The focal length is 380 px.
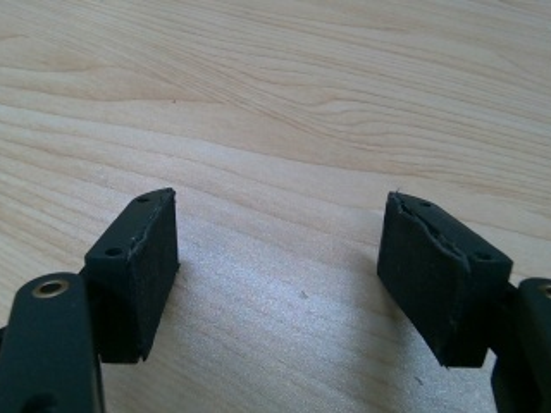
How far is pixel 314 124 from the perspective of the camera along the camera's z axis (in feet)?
0.481

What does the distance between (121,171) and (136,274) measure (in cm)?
7.1

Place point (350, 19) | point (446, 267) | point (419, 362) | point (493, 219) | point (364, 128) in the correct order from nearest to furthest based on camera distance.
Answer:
point (446, 267), point (419, 362), point (493, 219), point (364, 128), point (350, 19)

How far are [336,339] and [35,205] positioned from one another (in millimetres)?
100

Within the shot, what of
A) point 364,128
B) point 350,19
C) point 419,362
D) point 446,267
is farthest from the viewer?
point 350,19

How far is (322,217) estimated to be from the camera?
0.121m

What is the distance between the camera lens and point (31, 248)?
10.5cm

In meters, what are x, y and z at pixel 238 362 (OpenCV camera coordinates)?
(-0.009, 0.039, 0.092)

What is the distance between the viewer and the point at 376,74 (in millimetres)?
169

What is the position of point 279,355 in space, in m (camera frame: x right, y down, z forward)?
(0.001, 0.037, 0.094)

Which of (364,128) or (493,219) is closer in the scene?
(493,219)

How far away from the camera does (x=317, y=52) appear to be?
0.177 meters

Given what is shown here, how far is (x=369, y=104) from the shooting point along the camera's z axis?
15.7cm

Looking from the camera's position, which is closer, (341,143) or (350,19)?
(341,143)

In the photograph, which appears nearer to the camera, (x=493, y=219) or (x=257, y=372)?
(x=257, y=372)

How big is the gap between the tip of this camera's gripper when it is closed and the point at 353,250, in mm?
24

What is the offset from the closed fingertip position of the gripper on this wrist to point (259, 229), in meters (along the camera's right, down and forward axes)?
(-0.006, 0.001, 0.003)

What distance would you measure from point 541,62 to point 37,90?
227mm

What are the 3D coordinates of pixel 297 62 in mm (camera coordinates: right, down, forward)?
(9, -65, 170)

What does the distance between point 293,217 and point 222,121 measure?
0.051 m

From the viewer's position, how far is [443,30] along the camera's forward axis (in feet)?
0.645

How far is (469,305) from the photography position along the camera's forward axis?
2.72 inches

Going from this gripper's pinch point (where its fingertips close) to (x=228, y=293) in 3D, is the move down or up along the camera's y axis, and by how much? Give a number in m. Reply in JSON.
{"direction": "down", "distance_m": 0.018}

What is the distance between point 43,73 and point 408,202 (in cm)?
15.7

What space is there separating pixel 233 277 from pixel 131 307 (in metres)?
0.044

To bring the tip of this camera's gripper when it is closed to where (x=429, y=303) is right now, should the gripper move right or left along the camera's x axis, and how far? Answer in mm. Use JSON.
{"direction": "right", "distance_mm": 30}

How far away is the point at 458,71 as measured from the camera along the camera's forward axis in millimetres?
175
